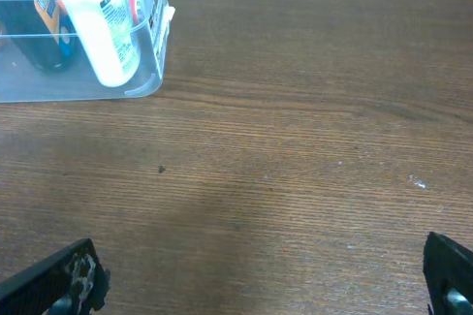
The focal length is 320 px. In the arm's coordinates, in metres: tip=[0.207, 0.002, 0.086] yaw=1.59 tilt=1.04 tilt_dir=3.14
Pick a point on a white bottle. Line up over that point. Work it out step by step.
White bottle: at (100, 27)
Spot straight below the gripper: (241, 304)
Error right in the image ≈ -0.091 m
Error up in the image ≈ 0.141 m
Image right, in the arm's axes = (cos(yaw), sin(yaw)) = (cos(1.59), sin(1.59)) = (-0.019, 1.000)
Image up, in the arm's axes = (-sin(yaw), cos(yaw)) = (-1.000, -0.019)
Move = error right × image right + error up × image up = -0.091 × (-0.019, 1.000) + 0.141 × (-1.000, -0.019) = (-0.139, -0.094) m
Target = tip + move = (0.207, 0.002) + (-0.139, -0.094) = (0.068, -0.092) m
Distance to move = √((-0.139)² + (-0.094)²) = 0.168 m
Lined up already (within 0.02 m)? 0.168 ≥ 0.02, so no
